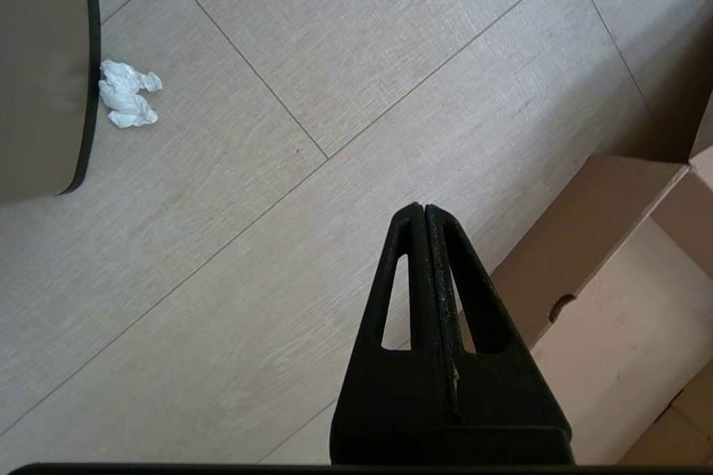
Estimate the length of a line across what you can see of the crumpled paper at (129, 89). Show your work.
True size ≈ 5.6 cm
Opposite edges: (124, 128), (132, 66)
Size in pixels = √((132 − 124)² + (128 − 66)²) = 63 px
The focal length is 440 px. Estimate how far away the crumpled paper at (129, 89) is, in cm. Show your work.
Distance from the camera = focal length × true size ÷ size in pixels = 440 × 5.6 ÷ 63 = 39.1 cm
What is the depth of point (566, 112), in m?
0.476
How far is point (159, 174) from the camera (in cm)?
42.8
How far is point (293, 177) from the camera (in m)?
0.449
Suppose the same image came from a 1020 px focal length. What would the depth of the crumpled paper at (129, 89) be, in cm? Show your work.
Distance from the camera = focal length × true size ÷ size in pixels = 1020 × 5.6 ÷ 63 = 90.7 cm
